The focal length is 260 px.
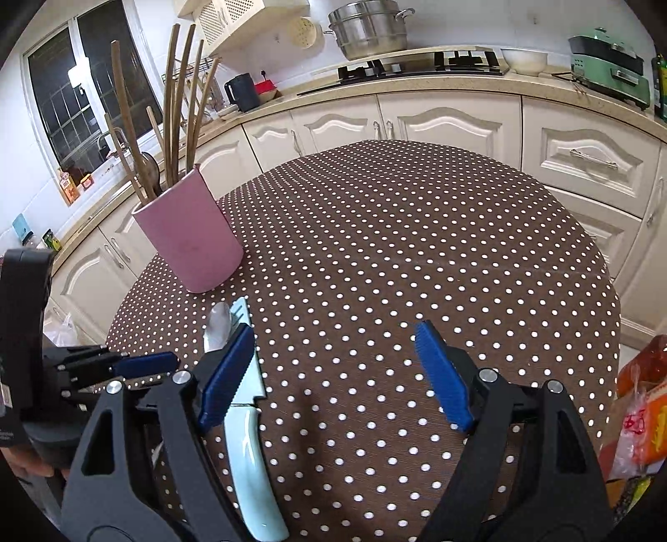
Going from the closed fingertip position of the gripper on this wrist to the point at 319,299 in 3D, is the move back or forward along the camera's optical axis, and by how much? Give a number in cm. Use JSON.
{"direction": "forward", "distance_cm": 6.3}

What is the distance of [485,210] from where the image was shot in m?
0.210

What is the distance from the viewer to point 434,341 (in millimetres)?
97

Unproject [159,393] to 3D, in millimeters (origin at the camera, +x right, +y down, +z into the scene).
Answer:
(-61, 48, 65)

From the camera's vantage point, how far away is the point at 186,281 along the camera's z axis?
9.23 inches

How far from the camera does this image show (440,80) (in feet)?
1.594

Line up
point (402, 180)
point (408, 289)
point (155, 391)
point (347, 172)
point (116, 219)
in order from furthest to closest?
point (116, 219), point (347, 172), point (402, 180), point (408, 289), point (155, 391)

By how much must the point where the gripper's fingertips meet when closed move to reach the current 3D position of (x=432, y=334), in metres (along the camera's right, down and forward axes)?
(0.041, -0.003, -0.028)

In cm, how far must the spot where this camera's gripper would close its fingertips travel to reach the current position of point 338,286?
7.0

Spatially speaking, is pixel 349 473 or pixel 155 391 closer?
pixel 155 391

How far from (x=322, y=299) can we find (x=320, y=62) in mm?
1571

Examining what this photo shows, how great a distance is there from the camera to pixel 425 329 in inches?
4.19

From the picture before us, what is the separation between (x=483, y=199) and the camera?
22.2 cm

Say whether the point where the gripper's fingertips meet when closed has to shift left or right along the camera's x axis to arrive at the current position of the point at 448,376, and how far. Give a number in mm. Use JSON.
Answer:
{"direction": "right", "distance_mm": 39}

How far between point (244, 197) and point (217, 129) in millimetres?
948

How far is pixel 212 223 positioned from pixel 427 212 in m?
0.206

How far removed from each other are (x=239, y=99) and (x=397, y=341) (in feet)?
5.111

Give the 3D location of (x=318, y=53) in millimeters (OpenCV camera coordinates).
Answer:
(-98, -1203, 1170)

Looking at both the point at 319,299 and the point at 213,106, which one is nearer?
the point at 319,299

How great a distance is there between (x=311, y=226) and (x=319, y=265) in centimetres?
6.7

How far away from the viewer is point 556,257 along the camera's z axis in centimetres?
14.7

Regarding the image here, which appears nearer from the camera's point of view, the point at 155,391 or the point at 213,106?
the point at 155,391

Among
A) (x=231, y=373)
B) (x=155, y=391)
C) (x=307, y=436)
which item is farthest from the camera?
(x=307, y=436)

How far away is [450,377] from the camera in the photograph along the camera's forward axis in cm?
7.6

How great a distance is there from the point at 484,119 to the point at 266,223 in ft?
1.861

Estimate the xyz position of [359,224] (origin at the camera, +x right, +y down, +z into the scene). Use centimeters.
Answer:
(2.4, -3.1, 24.9)

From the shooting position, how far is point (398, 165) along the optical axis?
12.89 inches
